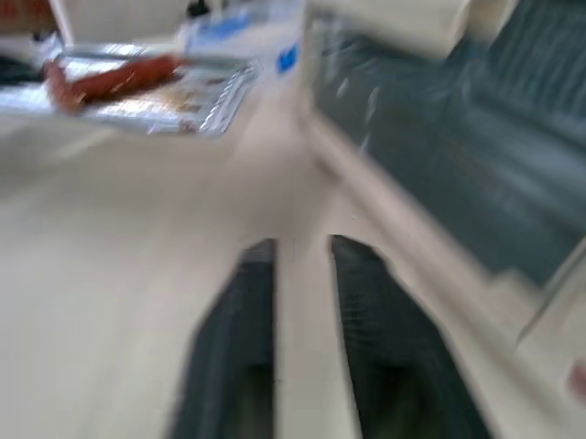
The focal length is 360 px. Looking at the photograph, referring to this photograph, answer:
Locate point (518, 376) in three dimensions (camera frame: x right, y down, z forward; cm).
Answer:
(12.3, 8.4, 19.1)

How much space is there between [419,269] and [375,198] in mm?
59

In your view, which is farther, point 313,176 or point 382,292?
point 313,176

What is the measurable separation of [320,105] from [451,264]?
18.6cm

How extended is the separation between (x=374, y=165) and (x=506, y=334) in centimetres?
14.0

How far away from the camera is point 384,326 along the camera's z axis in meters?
0.06

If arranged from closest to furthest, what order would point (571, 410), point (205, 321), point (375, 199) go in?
point (205, 321) < point (571, 410) < point (375, 199)

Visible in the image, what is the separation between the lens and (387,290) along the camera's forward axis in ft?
0.23

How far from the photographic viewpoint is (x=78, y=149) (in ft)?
1.09

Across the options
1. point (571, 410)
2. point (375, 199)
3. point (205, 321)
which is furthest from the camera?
point (375, 199)

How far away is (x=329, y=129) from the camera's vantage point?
31.5 centimetres

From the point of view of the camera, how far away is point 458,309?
22.3cm

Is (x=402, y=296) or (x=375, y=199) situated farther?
(x=375, y=199)

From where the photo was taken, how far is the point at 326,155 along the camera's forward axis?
307 millimetres

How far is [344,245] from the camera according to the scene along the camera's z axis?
8.8 centimetres

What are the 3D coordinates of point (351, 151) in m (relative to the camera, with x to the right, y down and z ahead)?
(0.051, -0.054, 0.291)

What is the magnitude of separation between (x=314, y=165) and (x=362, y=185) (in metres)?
0.07

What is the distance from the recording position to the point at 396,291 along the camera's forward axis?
7.2 centimetres

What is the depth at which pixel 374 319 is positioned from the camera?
6.5 cm

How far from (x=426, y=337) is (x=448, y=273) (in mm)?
173

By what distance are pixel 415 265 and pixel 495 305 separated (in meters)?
0.06

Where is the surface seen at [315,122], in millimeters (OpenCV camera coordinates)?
(25, -87, 325)
